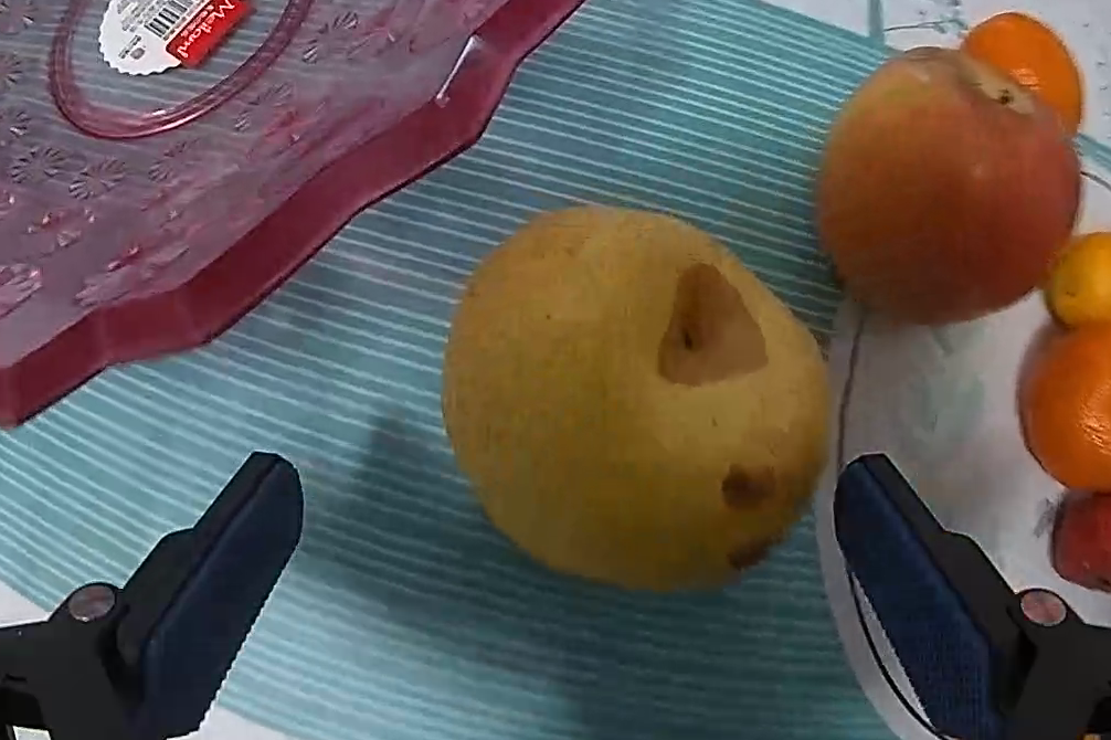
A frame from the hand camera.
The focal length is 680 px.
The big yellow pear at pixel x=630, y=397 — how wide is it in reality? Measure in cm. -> 6.4 cm
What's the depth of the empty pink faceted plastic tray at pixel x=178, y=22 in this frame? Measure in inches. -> 6.9 in
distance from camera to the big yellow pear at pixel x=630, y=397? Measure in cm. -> 9.5 cm
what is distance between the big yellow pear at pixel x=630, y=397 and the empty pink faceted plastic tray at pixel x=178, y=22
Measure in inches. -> 7.0 in
